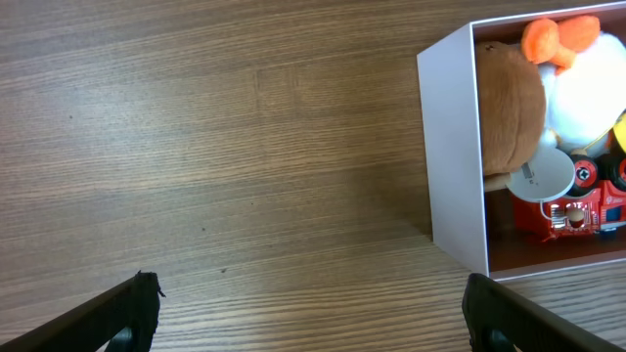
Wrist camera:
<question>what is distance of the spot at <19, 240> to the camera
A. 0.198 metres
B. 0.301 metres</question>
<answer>B</answer>
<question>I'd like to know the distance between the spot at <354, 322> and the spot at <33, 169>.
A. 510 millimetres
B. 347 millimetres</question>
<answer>B</answer>
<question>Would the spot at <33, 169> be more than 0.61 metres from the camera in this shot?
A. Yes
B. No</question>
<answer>B</answer>
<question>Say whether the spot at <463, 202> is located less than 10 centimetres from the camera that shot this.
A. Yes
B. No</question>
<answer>B</answer>
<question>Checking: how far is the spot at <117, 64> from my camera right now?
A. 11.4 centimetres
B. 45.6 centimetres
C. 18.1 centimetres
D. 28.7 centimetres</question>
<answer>D</answer>
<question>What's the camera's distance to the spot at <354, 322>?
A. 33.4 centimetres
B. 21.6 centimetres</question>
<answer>A</answer>
